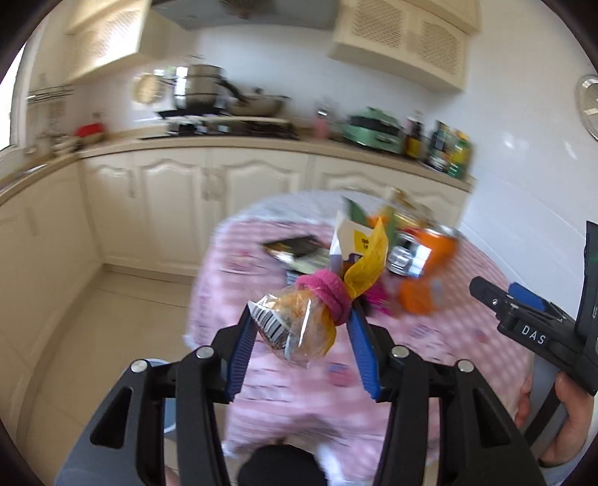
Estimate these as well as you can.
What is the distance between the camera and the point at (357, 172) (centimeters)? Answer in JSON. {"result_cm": 88.9}
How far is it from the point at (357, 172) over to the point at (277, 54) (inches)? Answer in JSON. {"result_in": 37.2}
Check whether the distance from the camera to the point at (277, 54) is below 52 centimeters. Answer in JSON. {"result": false}
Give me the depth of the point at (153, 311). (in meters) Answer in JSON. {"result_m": 0.990}
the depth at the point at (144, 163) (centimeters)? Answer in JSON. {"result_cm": 80.1}
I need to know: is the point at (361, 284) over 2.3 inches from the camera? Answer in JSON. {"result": true}
